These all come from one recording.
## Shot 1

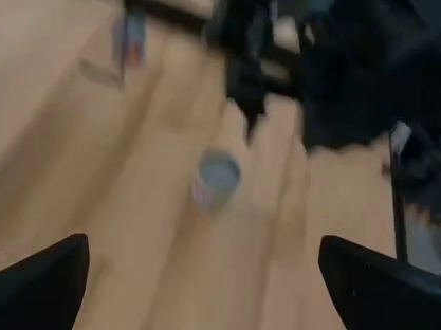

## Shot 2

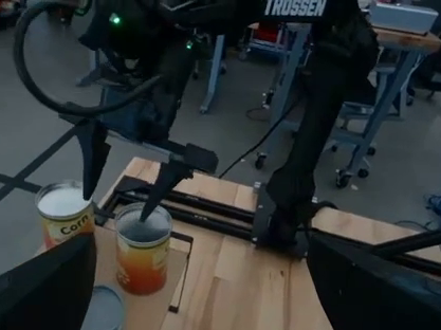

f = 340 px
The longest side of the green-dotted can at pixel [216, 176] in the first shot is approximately 88 millimetres.
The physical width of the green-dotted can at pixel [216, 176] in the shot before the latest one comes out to 60 millimetres.
